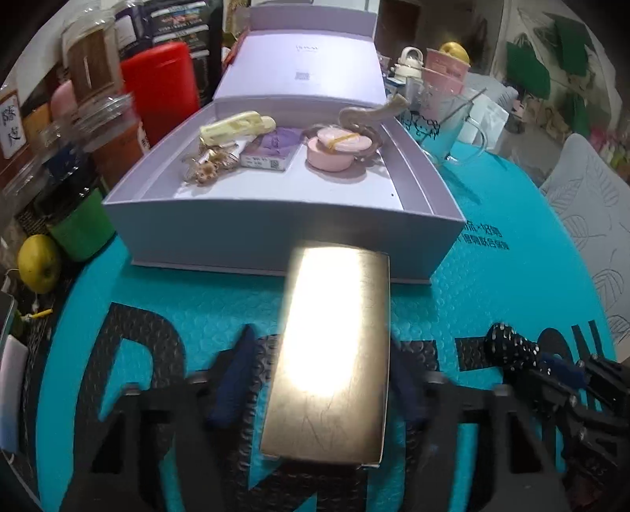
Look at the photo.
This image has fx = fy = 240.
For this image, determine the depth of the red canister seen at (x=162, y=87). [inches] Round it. approximately 7 in
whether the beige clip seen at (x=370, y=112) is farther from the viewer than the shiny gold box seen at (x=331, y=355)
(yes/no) yes
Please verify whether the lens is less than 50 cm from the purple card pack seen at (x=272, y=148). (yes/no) yes
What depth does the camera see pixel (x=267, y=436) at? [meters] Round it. approximately 0.07 m
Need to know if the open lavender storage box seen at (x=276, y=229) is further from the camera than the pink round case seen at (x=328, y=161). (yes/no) no
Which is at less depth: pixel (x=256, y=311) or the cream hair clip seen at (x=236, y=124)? pixel (x=256, y=311)
